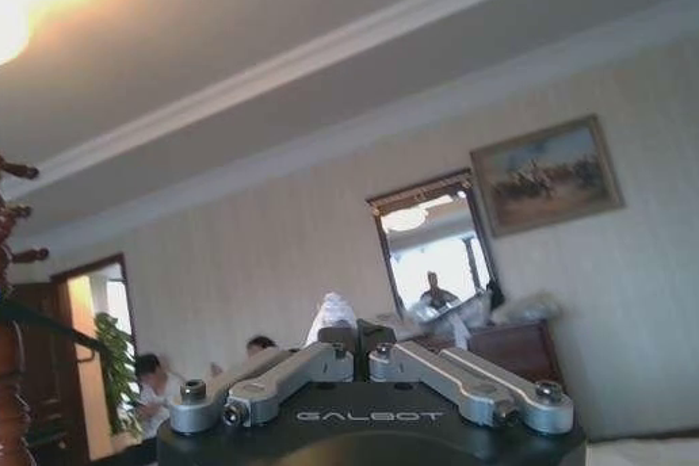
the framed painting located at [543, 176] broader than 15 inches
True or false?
true
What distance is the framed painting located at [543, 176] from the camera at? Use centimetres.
about 342.9 centimetres
